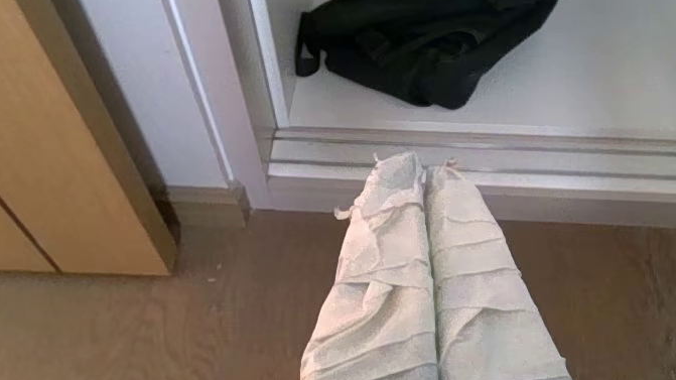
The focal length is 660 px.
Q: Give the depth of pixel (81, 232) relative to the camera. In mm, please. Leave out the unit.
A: 797
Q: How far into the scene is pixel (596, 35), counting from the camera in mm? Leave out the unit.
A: 1018
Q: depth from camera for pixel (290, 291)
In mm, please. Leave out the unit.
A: 870
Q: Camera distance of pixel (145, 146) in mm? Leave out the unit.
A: 836
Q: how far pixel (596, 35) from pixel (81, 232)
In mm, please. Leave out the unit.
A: 806
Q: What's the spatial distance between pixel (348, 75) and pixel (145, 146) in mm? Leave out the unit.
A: 313
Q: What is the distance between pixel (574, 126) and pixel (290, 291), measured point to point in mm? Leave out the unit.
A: 459
